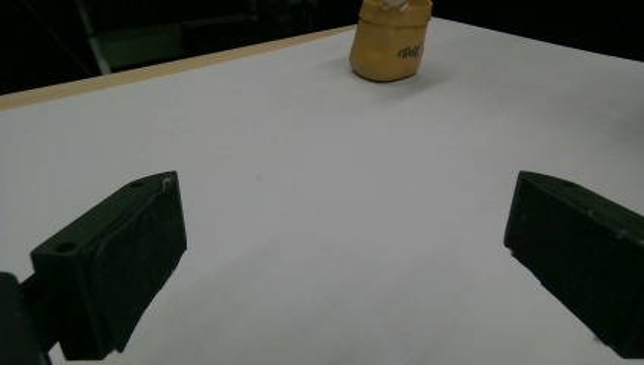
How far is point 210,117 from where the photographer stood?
297 mm

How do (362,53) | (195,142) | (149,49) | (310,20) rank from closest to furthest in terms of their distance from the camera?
(195,142) → (362,53) → (149,49) → (310,20)

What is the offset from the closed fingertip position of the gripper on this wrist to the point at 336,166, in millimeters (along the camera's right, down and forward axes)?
(1, -14, 134)

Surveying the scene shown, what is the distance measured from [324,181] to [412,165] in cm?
7.1

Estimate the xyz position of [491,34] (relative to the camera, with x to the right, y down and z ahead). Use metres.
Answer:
(0.290, -0.255, 0.562)

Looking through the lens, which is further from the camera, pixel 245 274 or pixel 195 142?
pixel 195 142

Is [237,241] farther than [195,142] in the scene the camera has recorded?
No

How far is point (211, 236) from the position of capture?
187 millimetres

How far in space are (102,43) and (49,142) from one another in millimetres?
1369

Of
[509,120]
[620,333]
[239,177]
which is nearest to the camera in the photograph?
[620,333]

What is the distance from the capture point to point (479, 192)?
0.743 ft

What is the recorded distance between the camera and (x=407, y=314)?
6.08 inches

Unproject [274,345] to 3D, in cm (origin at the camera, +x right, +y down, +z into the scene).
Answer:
(-2.1, 7.0, 14.0)

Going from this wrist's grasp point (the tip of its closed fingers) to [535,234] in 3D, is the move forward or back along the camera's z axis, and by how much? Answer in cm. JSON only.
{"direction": "back", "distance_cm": 2.6}

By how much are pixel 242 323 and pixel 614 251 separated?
0.442ft

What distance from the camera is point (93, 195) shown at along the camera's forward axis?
210 mm

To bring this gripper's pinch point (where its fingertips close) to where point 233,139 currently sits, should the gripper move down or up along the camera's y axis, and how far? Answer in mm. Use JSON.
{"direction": "up", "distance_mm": 38}

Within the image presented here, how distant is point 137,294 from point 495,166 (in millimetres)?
253

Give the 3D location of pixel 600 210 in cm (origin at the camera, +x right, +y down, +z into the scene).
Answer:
(6.0, 0.6, 7.0)

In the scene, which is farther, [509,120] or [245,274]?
[509,120]

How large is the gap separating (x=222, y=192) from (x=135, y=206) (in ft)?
0.478

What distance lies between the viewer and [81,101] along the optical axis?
315mm

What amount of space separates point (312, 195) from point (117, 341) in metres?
0.160

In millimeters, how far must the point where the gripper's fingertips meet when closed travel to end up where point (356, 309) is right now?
73

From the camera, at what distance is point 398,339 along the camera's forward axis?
0.474ft

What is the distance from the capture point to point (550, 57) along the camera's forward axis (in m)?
0.472

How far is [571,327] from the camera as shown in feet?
0.497
